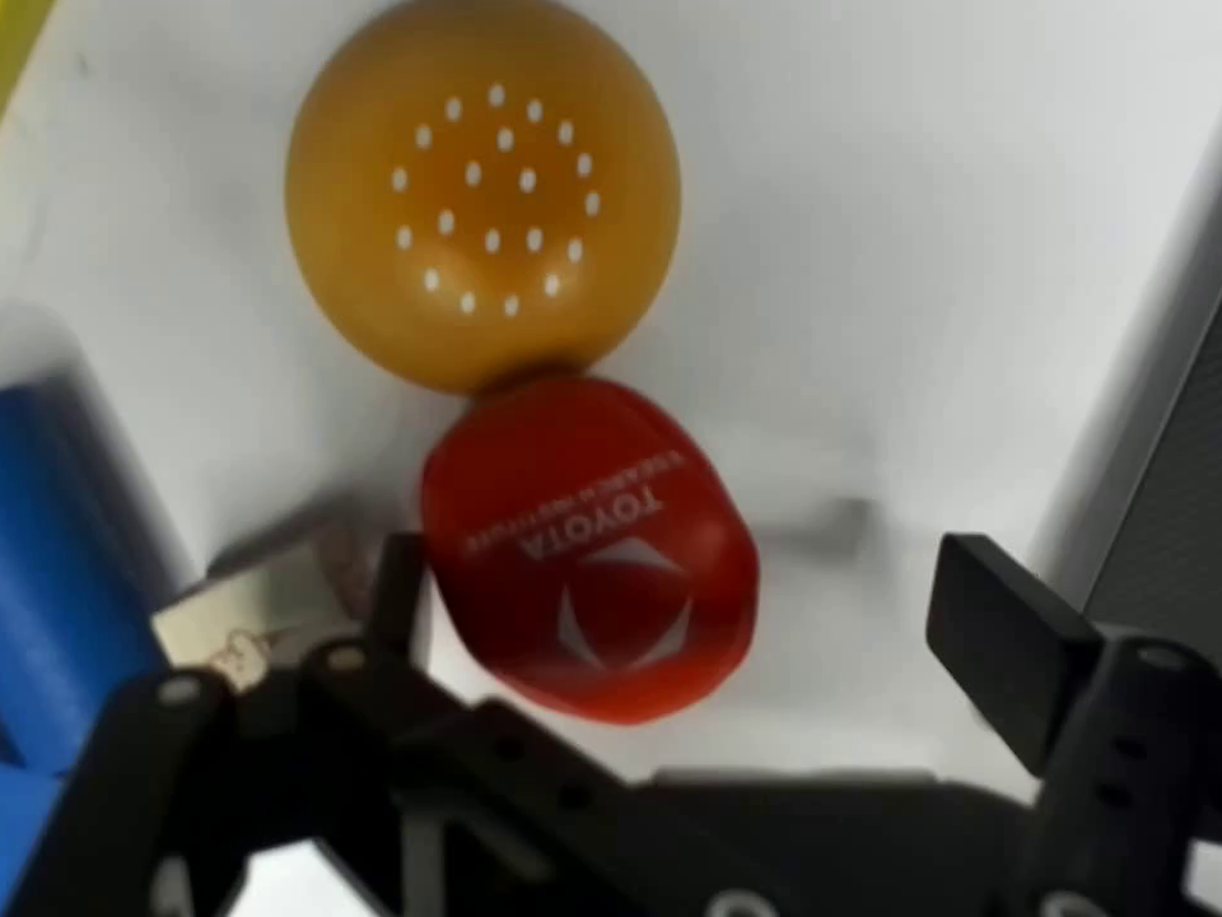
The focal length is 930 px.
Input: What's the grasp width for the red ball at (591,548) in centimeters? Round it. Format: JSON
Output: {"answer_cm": 5}
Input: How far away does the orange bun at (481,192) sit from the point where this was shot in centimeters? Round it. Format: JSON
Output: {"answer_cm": 15}
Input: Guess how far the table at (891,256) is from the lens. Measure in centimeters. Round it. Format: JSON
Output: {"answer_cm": 18}
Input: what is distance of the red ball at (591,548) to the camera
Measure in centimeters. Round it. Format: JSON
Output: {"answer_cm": 14}
